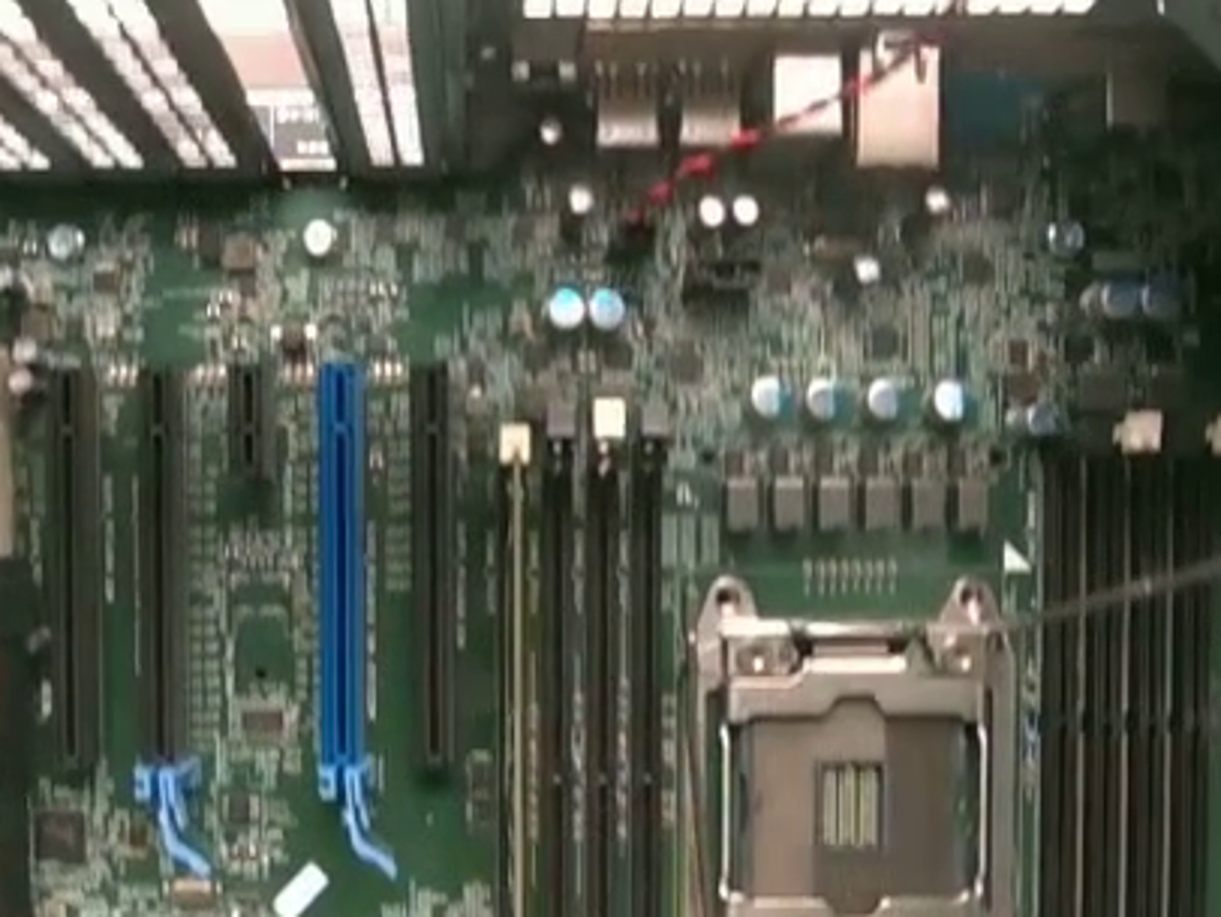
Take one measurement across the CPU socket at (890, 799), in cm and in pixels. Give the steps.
True size ≈ 7.7 cm
Endpoints: (684, 799), (1014, 799)
Size in pixels = 1014 − 684 = 330 px
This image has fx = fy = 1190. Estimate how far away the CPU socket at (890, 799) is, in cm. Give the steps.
Distance from the camera = focal length × true size ÷ size in pixels = 1190 × 7.7 ÷ 330 = 27.8 cm
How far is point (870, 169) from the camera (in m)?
0.25
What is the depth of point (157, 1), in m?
0.18
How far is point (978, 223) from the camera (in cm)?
27.2
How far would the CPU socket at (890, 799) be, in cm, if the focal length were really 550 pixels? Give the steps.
Distance from the camera = focal length × true size ÷ size in pixels = 550 × 7.7 ÷ 330 = 12.8 cm
